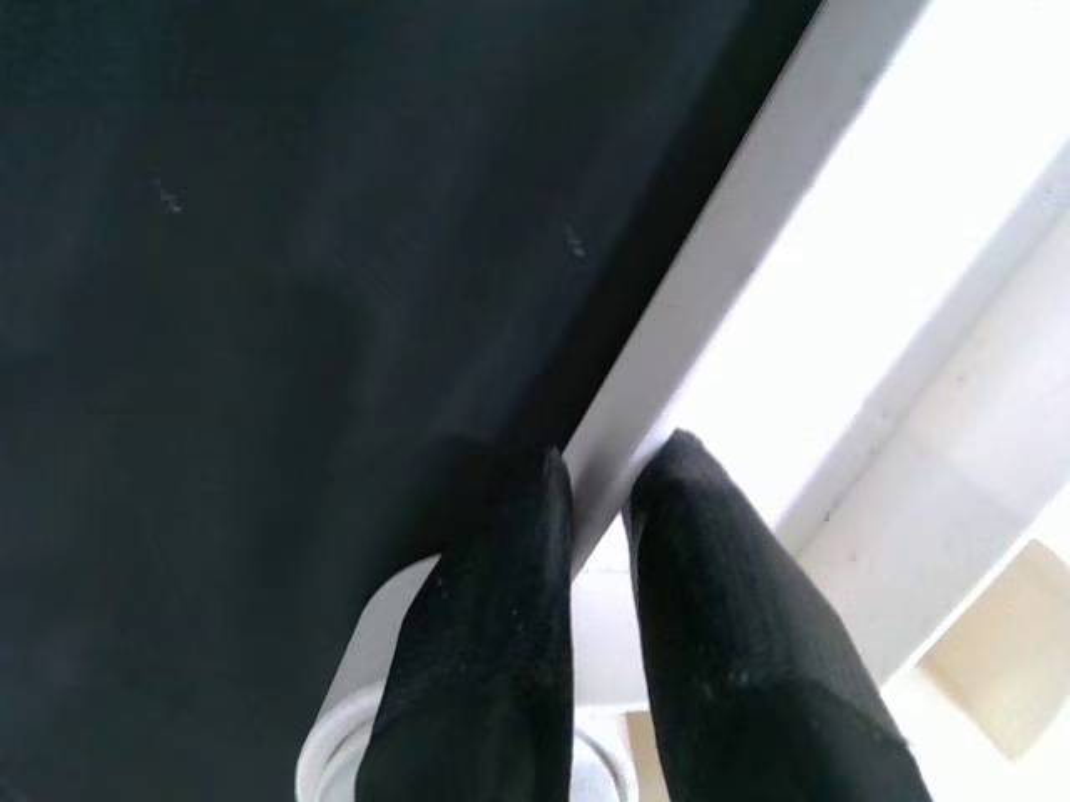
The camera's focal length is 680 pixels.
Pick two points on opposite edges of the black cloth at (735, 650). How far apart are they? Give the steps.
Physical size ≈ 2.1 cm
Endpoints: (650, 695), (827, 603)
Size in pixels = √((827 − 650)² + (695 − 603)²) = 199 px
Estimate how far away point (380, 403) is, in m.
0.133
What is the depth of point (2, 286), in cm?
11.7
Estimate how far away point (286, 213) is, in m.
0.115
